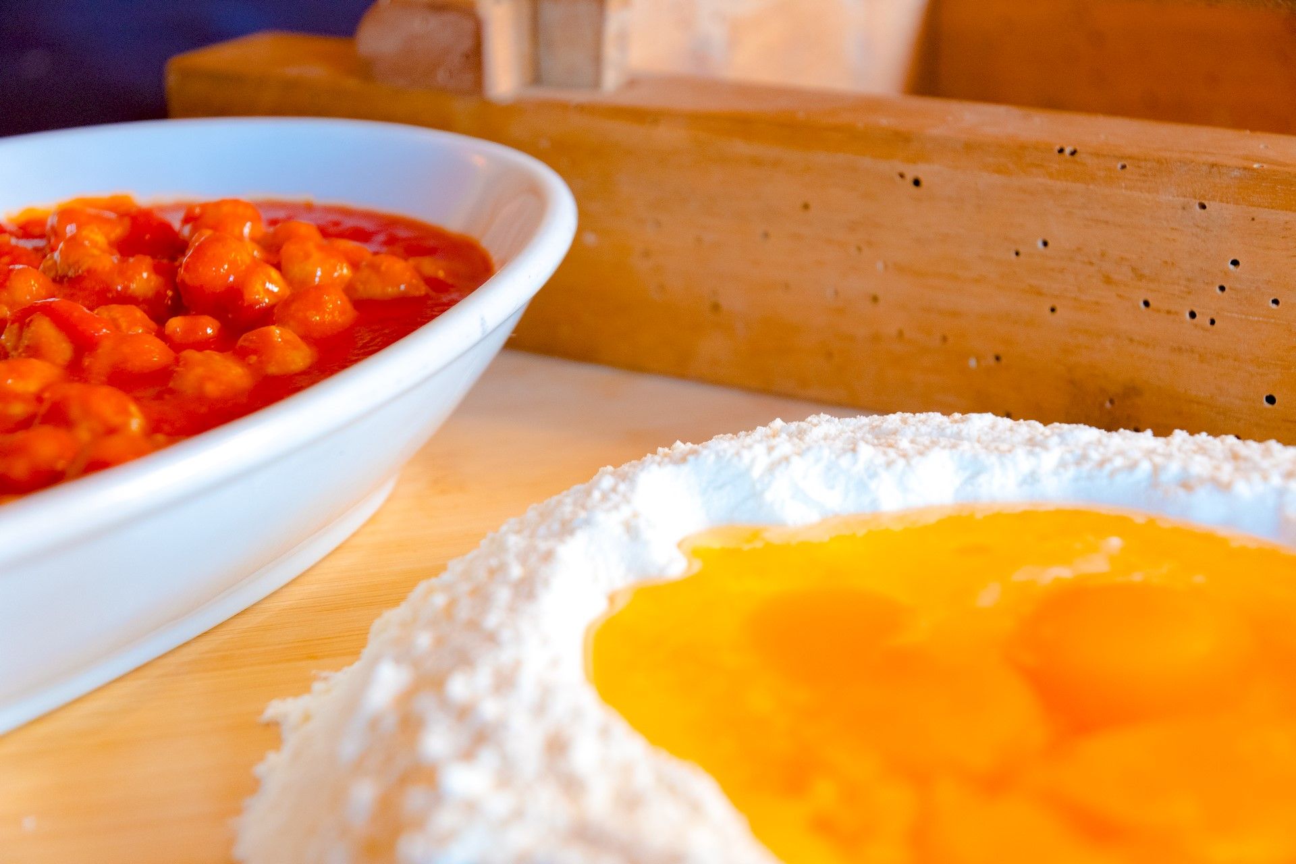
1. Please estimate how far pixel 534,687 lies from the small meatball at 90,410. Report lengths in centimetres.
Best guess: 10.5 cm.
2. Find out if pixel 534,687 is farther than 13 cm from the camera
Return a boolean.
true
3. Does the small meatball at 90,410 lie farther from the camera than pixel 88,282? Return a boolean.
false
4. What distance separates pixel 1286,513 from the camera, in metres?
Roughly 0.351 m from the viewpoint.
